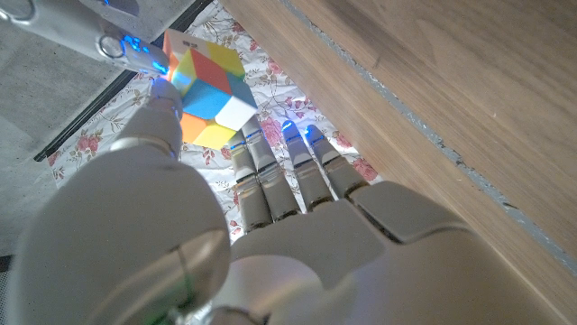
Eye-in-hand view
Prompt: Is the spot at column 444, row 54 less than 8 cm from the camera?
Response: No.

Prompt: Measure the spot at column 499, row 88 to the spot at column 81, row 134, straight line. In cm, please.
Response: 107.3 cm.

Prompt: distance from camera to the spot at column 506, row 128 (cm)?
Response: 15.5 cm.

